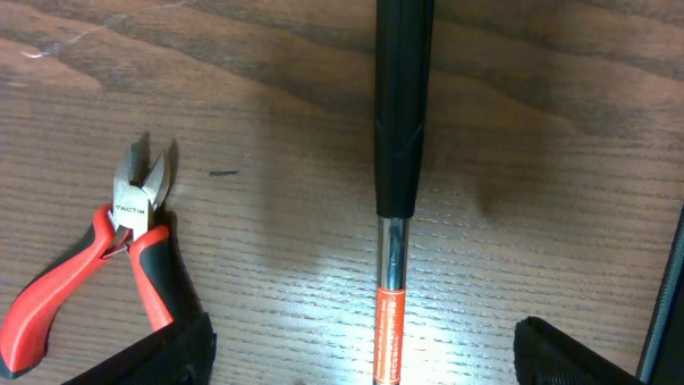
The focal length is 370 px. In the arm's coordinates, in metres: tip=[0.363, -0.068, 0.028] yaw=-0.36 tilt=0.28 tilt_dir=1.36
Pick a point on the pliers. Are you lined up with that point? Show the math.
Pliers: at (121, 232)
Going straight down, the gripper lands at: (367, 278)
Offset right in the picture ≈ -0.086 m
Offset up in the picture ≈ 0.018 m
Picture right, in the arm's axes = (cos(yaw), sin(yaw)) = (cos(-0.36), sin(-0.36)) = (0.936, -0.352)
Picture up, in the arm's axes = (-sin(yaw), cos(yaw)) = (0.352, 0.936)
Move = offset right × picture right + offset up × picture up = -0.086 × (0.936, -0.352) + 0.018 × (0.352, 0.936) = (-0.074, 0.047) m
New position = tip + move = (0.363, -0.068) + (-0.074, 0.047) = (0.289, -0.021) m
Distance to move = √((-0.074)² + 0.047²) = 0.088 m
Lined up (within 0.02 m)? 0.088 ≥ 0.02, so no
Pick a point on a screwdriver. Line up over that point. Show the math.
Screwdriver: at (399, 145)
Going straight down, the gripper lands at: (367, 278)
Offset right in the picture ≈ 0.010 m
Offset up in the picture ≈ 0.048 m
Picture right, in the arm's axes = (cos(yaw), sin(yaw)) = (cos(-0.36), sin(-0.36)) = (0.936, -0.352)
Picture up, in the arm's axes = (-sin(yaw), cos(yaw)) = (0.352, 0.936)
Move = offset right × picture right + offset up × picture up = 0.010 × (0.936, -0.352) + 0.048 × (0.352, 0.936) = (0.026, 0.041) m
New position = tip + move = (0.363, -0.068) + (0.026, 0.041) = (0.389, -0.027) m
Distance to move = √(0.026² + 0.041²) = 0.049 m
Lined up already (within 0.02 m)? 0.049 ≥ 0.02, so no
